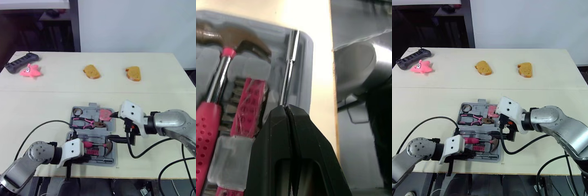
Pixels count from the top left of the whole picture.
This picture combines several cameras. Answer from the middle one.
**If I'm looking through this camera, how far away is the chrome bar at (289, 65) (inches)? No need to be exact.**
5

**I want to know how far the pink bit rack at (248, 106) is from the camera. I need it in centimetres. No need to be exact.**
12

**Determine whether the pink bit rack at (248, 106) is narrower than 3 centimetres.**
yes

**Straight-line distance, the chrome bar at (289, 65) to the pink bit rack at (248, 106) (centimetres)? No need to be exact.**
5

